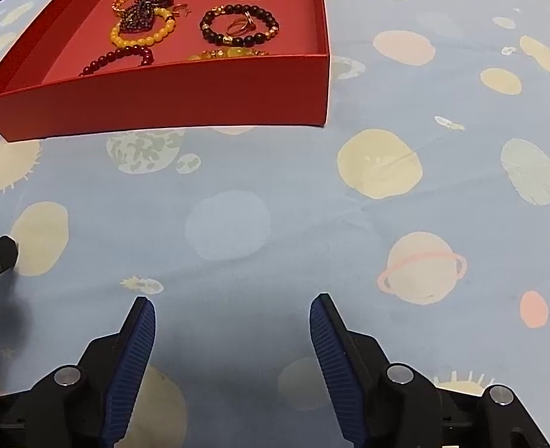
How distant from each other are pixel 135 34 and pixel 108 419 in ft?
1.000

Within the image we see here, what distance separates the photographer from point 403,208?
174mm

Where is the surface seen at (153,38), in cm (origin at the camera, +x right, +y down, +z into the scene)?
(-9.5, -15.1, 25.4)

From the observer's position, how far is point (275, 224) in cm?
17.4

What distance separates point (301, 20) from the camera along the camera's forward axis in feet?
0.838

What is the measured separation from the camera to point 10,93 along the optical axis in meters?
0.174

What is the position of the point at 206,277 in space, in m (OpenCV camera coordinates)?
(-0.031, 0.025, 0.163)

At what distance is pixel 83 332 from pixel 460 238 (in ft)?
0.624

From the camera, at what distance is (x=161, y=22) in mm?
274

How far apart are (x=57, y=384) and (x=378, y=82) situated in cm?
23.1

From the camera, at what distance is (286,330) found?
0.150 meters

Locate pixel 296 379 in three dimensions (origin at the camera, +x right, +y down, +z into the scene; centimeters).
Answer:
(1.0, 6.4, 14.0)

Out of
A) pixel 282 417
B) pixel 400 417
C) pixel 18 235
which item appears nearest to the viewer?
pixel 400 417

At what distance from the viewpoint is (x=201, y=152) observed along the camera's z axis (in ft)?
0.651

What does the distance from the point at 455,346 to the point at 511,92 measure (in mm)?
189

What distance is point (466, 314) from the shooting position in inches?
5.75

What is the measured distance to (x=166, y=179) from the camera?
0.192 metres

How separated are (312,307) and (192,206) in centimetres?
8.8

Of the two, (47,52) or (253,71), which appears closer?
(253,71)

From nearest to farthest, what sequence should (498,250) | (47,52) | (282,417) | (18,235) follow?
(282,417) → (498,250) → (18,235) → (47,52)

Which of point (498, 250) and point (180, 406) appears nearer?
point (180, 406)

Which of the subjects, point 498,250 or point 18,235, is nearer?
point 498,250

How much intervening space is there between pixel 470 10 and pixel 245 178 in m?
0.287
